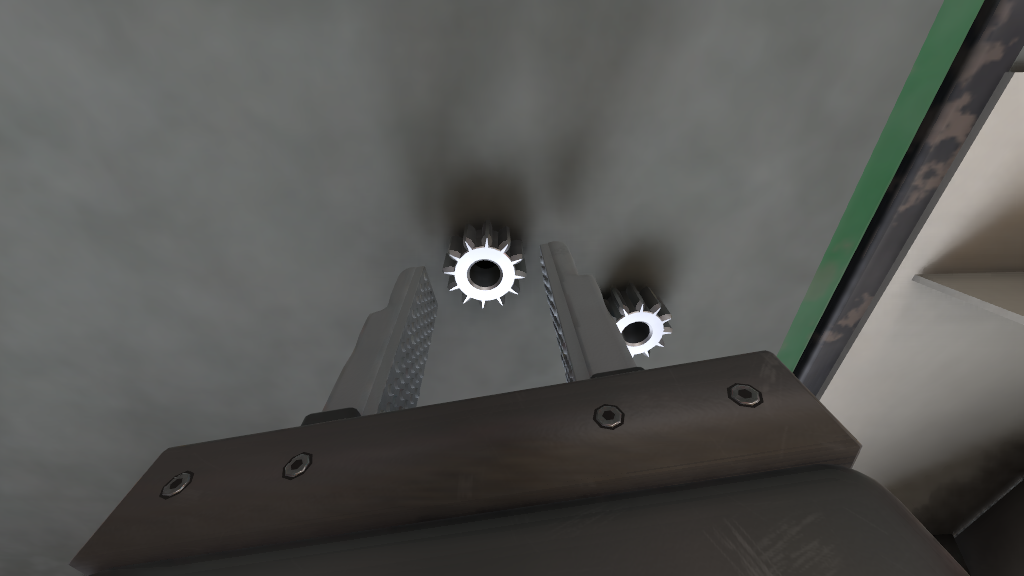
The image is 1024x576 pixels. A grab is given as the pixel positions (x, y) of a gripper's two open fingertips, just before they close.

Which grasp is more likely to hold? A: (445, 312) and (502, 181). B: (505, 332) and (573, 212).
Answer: A

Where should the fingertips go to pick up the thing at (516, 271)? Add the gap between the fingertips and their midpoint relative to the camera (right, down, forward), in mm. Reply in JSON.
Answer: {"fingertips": [[418, 254], [549, 261]], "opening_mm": 56, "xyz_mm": [-11, -13, 161]}

